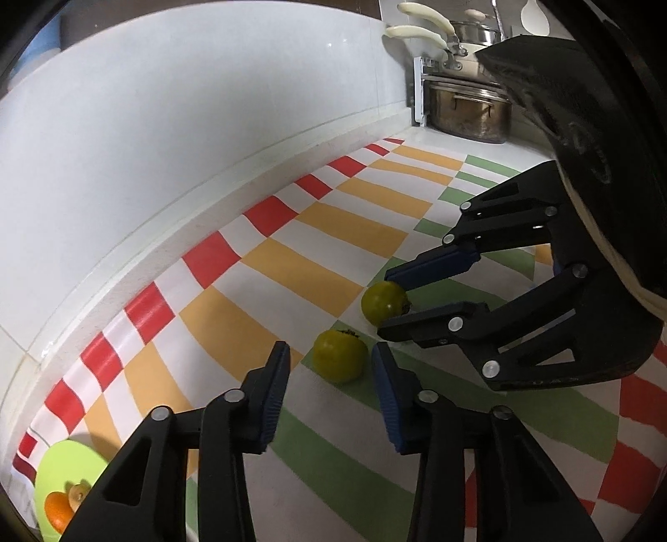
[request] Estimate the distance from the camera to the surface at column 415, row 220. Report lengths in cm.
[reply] 22.6
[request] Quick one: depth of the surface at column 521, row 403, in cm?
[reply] 10.4
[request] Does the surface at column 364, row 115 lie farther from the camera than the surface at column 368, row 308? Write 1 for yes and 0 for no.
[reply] 1
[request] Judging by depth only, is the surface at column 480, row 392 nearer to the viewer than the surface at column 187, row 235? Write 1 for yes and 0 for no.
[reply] 1
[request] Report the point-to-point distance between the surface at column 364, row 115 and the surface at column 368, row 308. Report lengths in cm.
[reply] 36.4
